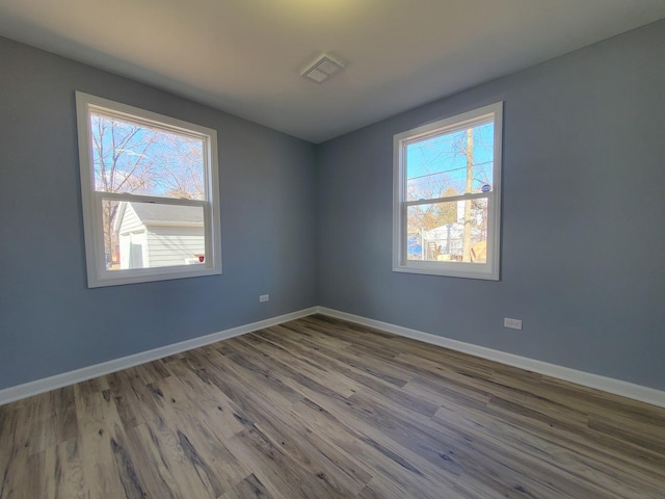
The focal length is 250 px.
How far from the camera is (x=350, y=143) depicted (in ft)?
12.0

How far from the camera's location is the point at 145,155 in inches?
101

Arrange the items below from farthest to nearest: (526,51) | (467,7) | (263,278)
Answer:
(263,278), (526,51), (467,7)

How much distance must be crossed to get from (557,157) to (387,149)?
1.72 meters

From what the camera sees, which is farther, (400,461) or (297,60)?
(297,60)

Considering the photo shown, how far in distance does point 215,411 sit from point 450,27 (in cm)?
325

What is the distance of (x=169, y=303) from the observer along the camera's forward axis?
8.77 feet

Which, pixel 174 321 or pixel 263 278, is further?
pixel 263 278

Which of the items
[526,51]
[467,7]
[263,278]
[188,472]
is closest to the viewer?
[188,472]

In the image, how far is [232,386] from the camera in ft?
6.88

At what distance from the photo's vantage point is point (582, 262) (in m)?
2.07

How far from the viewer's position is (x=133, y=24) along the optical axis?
5.84 feet

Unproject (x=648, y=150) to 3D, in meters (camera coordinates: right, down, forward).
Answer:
(2.31, -0.72, 1.83)

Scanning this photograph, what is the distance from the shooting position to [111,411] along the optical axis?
1789 millimetres

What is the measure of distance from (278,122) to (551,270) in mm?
3427

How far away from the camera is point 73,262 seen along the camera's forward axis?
84.6 inches

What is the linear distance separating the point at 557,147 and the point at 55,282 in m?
4.37

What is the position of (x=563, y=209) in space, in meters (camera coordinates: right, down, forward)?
(1.97, -0.34, 2.14)

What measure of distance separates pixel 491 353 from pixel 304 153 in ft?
11.8

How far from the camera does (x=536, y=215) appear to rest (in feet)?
7.42

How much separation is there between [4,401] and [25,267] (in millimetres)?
1000

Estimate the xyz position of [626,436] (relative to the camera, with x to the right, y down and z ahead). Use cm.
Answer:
(180, 114, 154)

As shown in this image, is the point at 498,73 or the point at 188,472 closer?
the point at 188,472
